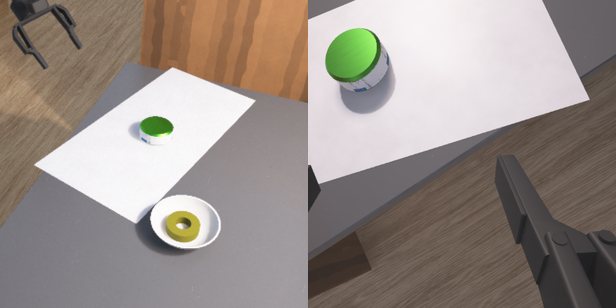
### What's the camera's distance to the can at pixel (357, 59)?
about 314 millimeters

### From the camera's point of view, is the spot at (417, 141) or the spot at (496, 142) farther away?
the spot at (496, 142)

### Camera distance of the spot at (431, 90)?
about 328 millimeters

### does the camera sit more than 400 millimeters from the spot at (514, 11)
no

